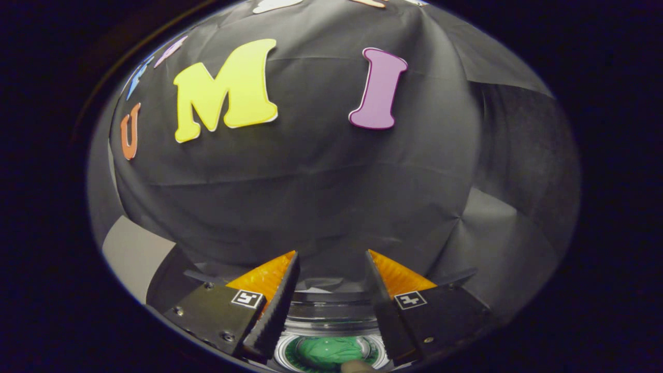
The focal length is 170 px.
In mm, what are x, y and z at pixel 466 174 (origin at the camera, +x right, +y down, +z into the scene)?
(411, -53, 405)

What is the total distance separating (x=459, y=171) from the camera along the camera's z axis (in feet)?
1.353

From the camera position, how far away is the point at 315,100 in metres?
0.357

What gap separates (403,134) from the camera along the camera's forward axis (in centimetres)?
44.5

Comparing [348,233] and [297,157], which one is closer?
[297,157]

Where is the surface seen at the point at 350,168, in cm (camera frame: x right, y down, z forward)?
(4.4, -7.0, 49.5)

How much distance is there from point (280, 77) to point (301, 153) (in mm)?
250

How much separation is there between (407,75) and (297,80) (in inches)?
12.28

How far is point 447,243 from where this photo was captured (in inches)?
19.46

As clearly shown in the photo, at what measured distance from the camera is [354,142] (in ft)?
1.463

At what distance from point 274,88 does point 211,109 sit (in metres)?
0.190

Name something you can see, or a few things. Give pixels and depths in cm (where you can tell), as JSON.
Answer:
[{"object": "pale grey panel", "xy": [132, 253]}, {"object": "washing machine", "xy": [332, 325]}, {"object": "black cloth wall", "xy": [332, 196], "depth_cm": 54.6}]

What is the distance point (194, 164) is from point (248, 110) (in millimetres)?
277

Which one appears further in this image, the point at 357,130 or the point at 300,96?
the point at 357,130

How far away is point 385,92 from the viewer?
0.361m

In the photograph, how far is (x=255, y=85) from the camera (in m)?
0.293

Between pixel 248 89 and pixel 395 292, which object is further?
pixel 248 89

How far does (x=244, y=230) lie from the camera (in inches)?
22.82
